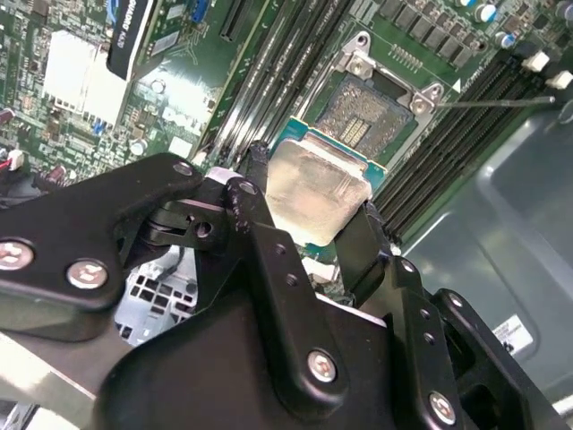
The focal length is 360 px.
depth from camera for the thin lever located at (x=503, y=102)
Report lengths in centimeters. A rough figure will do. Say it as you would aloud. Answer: twenty-two centimetres
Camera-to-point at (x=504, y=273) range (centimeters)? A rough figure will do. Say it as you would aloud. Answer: twenty centimetres
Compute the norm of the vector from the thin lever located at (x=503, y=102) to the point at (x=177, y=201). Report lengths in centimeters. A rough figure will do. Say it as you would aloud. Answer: twenty-one centimetres
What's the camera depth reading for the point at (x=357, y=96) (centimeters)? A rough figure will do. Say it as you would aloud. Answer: twenty-two centimetres
